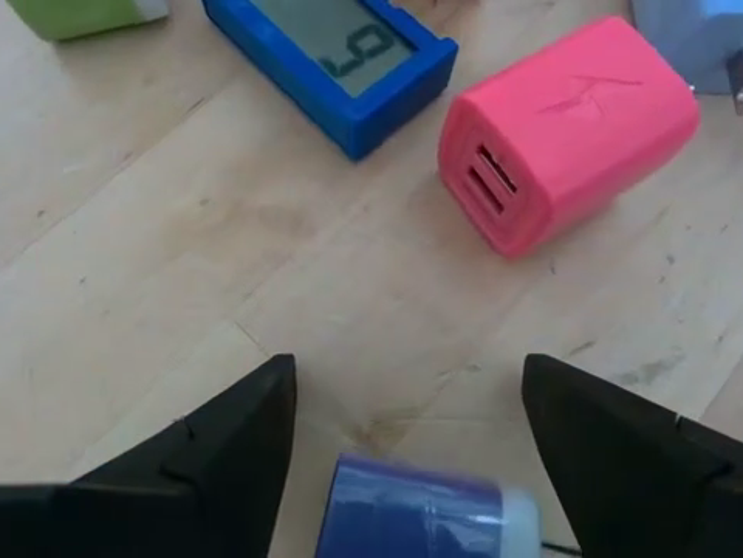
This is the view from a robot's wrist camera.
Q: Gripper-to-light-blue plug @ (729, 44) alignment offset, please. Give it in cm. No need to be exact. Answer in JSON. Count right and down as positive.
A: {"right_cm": 8, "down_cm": -7}
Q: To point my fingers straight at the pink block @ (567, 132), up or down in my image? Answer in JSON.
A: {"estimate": "up"}
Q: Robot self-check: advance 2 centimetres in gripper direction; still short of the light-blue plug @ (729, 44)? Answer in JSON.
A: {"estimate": true}
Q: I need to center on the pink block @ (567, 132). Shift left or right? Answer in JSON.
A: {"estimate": "right"}
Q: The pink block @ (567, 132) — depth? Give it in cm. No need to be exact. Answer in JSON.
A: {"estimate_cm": 9}
